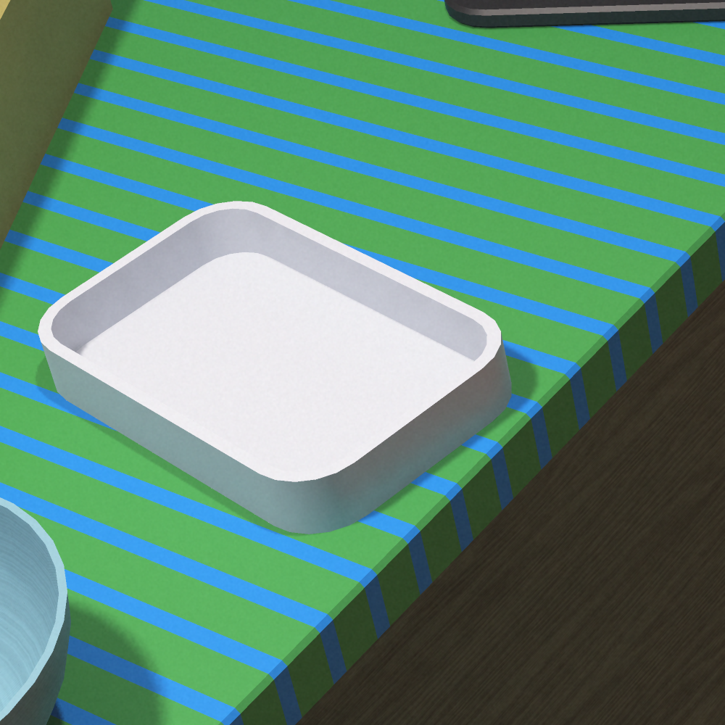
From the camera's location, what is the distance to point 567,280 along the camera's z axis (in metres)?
1.15

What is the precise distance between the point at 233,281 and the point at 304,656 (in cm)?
23.0

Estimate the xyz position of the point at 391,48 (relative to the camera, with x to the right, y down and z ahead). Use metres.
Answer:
(0.013, -0.148, 1.319)

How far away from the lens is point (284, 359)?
1.14 metres

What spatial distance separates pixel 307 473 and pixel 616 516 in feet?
3.24

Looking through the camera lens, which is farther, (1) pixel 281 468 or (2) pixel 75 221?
(2) pixel 75 221

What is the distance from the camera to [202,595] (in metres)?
1.04

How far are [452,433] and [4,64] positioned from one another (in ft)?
1.03

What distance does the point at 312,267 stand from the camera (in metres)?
1.17

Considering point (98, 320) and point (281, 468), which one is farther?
point (98, 320)

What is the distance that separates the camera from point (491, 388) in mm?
1077

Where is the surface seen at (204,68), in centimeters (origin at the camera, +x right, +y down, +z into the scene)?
(-7.5, -14.0, 133.7)

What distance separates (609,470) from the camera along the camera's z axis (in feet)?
6.71

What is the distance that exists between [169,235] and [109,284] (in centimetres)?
3.4

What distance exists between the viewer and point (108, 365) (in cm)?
115.6

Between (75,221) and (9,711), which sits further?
(75,221)

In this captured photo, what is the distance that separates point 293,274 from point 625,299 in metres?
0.14

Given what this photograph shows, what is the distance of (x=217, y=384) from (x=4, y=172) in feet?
0.61

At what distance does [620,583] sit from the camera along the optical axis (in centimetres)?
194.8

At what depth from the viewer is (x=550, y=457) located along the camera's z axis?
1103 millimetres

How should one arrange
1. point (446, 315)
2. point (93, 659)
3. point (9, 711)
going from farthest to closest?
point (446, 315)
point (93, 659)
point (9, 711)

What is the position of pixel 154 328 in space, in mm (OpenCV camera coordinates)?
(-87, -14, 1171)

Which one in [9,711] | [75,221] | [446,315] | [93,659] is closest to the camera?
[9,711]
